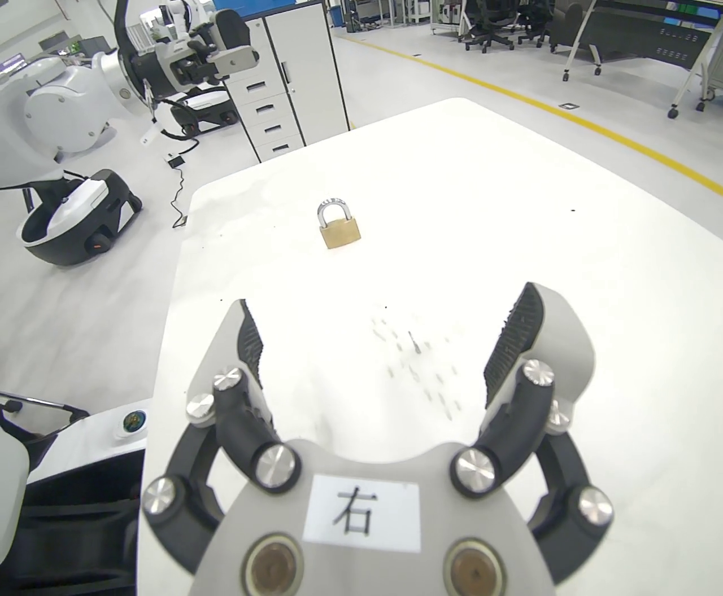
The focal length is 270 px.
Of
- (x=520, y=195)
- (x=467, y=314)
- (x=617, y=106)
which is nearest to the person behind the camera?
(x=467, y=314)

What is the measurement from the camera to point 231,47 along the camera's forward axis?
1.017 ft

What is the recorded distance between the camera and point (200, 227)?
0.43 m

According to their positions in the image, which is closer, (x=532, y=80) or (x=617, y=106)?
(x=617, y=106)

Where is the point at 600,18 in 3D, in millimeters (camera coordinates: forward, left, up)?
(2010, -1884, 2124)

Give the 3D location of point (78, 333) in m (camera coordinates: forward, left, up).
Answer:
(1.309, 1.531, -0.282)

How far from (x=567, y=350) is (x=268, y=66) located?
166.9 cm

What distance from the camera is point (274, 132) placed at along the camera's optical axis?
1.49 metres

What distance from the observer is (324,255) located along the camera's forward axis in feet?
1.06

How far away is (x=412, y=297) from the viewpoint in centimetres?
25.7

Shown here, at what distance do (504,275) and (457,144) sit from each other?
258mm

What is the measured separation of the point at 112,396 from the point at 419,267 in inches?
56.01

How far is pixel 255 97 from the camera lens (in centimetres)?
134.6

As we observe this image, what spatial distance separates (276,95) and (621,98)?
226.7 cm

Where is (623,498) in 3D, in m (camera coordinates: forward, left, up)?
(0.139, -0.144, -0.124)

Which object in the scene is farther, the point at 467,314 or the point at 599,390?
the point at 467,314

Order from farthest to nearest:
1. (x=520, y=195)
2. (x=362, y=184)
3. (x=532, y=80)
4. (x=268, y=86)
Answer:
(x=532, y=80) → (x=268, y=86) → (x=362, y=184) → (x=520, y=195)

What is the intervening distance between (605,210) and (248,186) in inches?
20.12

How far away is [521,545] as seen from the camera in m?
0.04

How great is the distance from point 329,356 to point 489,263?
0.17 metres

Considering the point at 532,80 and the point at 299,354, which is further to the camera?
the point at 532,80

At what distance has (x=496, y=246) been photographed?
0.27 meters

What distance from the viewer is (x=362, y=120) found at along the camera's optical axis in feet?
7.07
